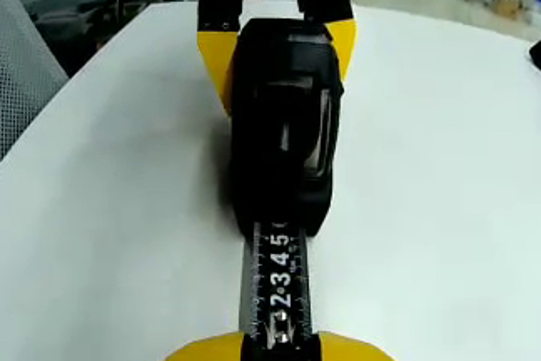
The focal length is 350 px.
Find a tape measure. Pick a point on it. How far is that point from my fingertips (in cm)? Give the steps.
Where the fingertips would meet: pixel (292, 320), depth ≈ 12.5 cm
Tape measure: pixel (283, 328), depth ≈ 12.3 cm
Forward = object depth - fingertip depth = 12.3 - 12.5 = -0.2 cm
Right of the fingertips ≈ -0.4 cm
Down from the fingertips ≈ 0.2 cm
Straight-line distance = sqrt(forward^2 + right^2 + down^2) = sqrt((-0.2)^2 + (-0.4)^2 + 0.2^2) = 0.5 cm
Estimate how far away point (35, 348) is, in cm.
11.2
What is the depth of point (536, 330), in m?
0.129
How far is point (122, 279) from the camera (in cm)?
14.6
